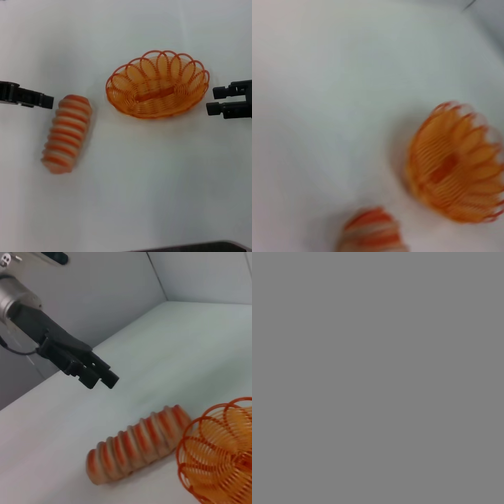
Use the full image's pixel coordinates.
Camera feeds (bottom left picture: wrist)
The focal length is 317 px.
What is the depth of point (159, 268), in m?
0.895
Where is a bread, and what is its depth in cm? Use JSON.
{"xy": [136, 443], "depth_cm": 38.3}
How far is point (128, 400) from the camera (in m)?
0.551
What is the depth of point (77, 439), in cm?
52.2
